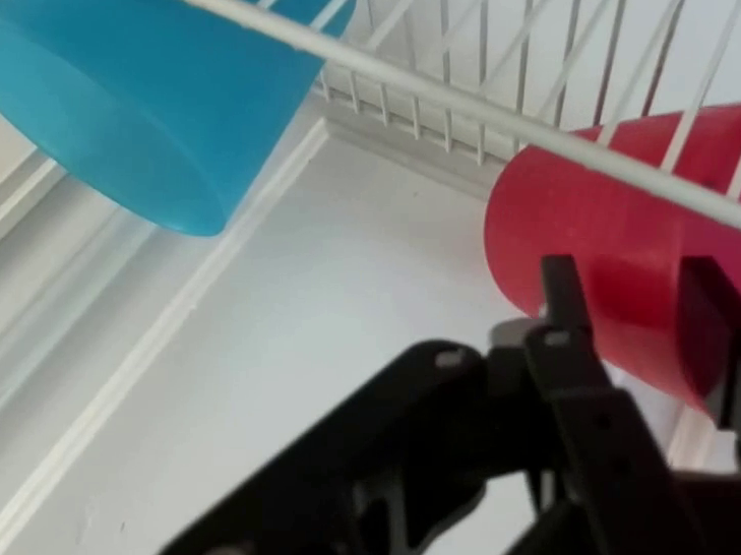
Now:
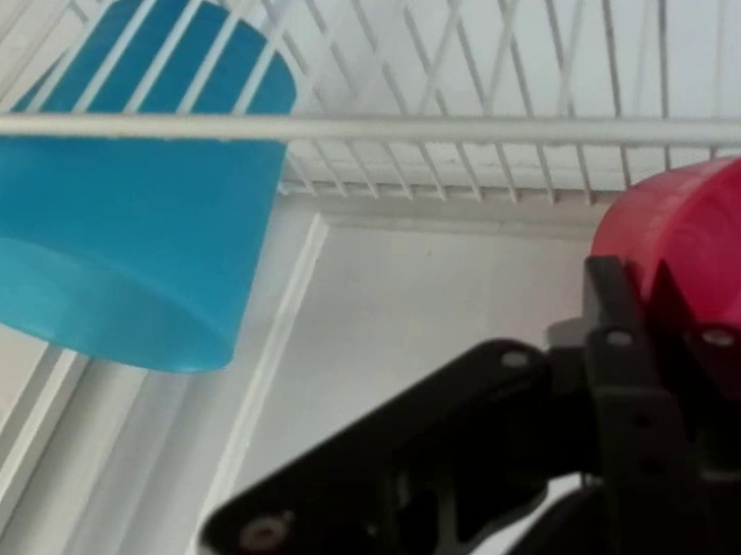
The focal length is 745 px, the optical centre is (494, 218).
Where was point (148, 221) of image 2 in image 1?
[194, 88]
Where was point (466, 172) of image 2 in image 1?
[477, 133]
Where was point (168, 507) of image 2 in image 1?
[99, 338]
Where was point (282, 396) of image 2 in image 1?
[237, 275]
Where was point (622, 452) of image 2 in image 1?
on the gripper
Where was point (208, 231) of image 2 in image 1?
[242, 115]
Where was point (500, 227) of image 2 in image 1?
[487, 193]
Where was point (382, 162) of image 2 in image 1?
[400, 93]
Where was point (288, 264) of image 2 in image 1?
[280, 155]
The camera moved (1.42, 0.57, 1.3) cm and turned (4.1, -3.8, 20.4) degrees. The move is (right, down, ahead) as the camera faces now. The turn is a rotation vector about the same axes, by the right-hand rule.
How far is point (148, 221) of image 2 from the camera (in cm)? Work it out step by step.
In image 1: (194, 88)
Lens distortion: small
Without the rotation = (194, 88) rotated by (-4.1, 3.8, -20.4) degrees = (234, 244)
Disparity in x = 234 - 148 = 86 px
Pixels from centre = 234 - 494 = -260 px
Depth = (focal length * move right - pixels from centre * move ahead) / disparity = (745 * 1.42 - (-260) * 1.3) / 86 = (1057.9 - (-338)) / 86 = 1395.9 / 86 = 16.2 cm
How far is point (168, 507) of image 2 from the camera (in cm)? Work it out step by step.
In image 1: (99, 338)
Lens distortion: small
Without the rotation = (99, 338) rotated by (-4.1, 3.8, -20.4) degrees = (226, 509)
Disparity in x = 226 - 168 = 58 px
Pixels from centre = 226 - 494 = -268 px
Depth = (focal length * move right - pixels from centre * move ahead) / disparity = (745 * 1.42 - (-268) * 1.3) / 58 = (1057.9 - (-348.4)) / 58 = 1406.3 / 58 = 24.2 cm
